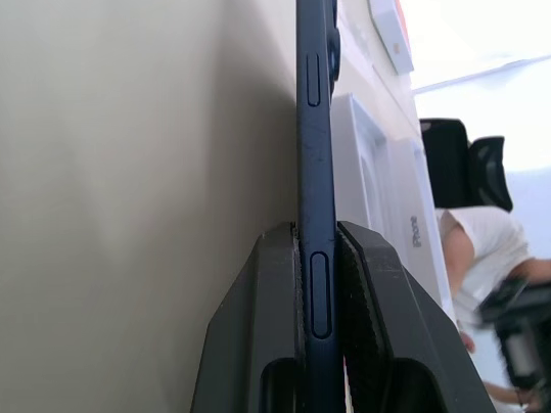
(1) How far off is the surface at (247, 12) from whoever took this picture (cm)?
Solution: 16
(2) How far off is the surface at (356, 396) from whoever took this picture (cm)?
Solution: 7
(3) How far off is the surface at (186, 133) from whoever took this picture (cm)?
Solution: 11
